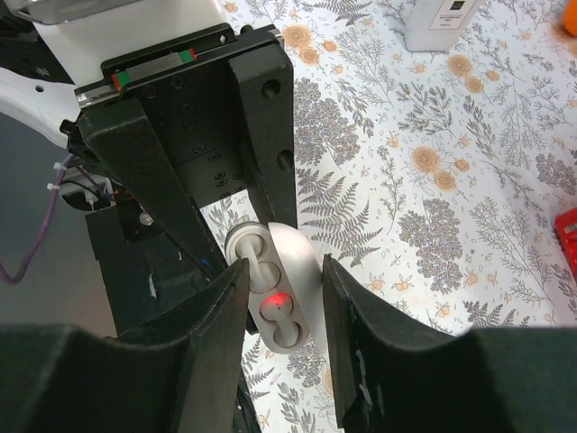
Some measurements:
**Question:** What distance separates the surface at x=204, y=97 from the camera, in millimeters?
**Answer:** about 137 mm

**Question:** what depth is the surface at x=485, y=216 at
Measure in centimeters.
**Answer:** about 49.7 cm

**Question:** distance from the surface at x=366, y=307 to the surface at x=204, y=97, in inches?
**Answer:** about 3.9 in

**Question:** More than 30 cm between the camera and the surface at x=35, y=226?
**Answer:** yes

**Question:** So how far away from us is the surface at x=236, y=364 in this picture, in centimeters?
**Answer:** about 11.2 cm

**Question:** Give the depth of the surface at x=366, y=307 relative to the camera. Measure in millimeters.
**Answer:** about 92 mm

